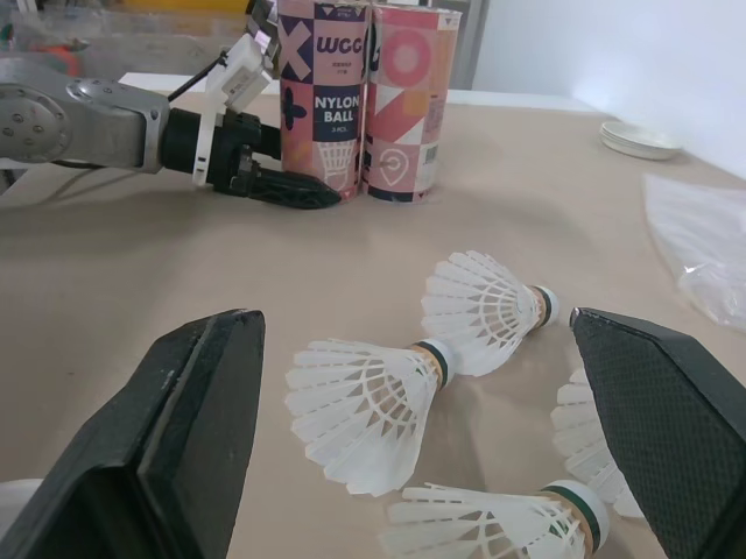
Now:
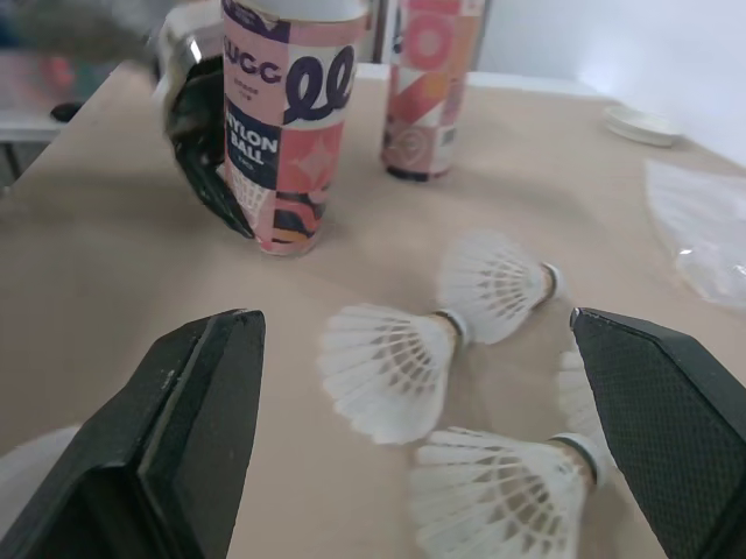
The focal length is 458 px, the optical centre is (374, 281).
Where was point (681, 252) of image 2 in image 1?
[684, 270]
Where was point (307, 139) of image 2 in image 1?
moved
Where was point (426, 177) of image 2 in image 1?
[409, 197]
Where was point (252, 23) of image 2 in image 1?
moved
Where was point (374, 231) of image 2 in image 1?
[355, 255]
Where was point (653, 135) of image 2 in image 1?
[650, 149]
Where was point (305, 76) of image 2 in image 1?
moved
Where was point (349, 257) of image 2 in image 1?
[325, 285]
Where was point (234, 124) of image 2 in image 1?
moved
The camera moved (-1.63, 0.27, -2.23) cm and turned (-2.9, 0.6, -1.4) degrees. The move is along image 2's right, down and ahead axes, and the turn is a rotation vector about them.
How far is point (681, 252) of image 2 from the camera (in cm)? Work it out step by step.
In image 1: (684, 270)
Lens distortion: small
Without the rotation = (684, 270) rotated by (2.9, -0.6, 1.4) degrees = (678, 254)
Parallax in x = 678 - 681 = -3 px, too small to triangulate
Estimated depth ≈ 37.2 cm
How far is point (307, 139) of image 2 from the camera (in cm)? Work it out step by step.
In image 1: it moved, so can't triangulate
Estimated depth ≈ 24.5 cm
